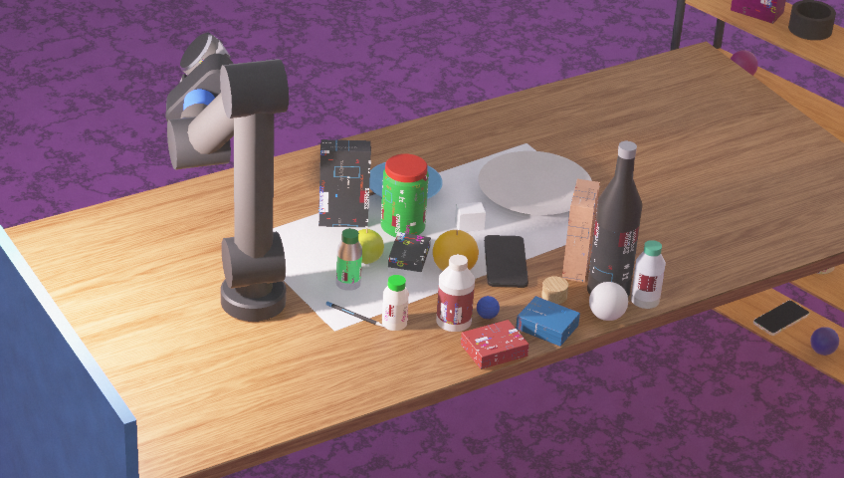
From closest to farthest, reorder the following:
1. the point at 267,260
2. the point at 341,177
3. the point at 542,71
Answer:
1. the point at 267,260
2. the point at 341,177
3. the point at 542,71

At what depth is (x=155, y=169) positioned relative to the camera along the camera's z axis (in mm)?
5131

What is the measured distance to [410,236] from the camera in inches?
138.77

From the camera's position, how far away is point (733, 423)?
14.491 feet

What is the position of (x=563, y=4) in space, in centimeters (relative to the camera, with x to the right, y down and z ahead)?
(43.1, -71.3, 598.4)

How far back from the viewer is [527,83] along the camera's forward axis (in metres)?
5.591

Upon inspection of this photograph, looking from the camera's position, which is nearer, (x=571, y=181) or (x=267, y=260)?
(x=267, y=260)

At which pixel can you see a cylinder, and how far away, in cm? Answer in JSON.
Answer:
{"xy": [554, 290], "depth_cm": 340.5}

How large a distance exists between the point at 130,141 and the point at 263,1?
861mm

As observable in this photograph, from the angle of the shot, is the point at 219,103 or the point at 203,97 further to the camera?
the point at 203,97

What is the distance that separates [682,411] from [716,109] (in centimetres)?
79.8

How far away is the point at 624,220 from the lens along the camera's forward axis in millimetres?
3329

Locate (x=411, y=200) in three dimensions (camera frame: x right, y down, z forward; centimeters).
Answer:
(-1.9, -6.8, 350.2)

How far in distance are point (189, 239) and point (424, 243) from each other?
0.420 metres

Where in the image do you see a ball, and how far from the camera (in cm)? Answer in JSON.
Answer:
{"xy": [608, 301], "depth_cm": 334.5}

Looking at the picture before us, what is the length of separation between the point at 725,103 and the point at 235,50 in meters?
2.032

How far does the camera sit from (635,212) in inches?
131.09

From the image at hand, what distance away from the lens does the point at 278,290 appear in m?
3.352

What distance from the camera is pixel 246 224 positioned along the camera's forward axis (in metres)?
3.243
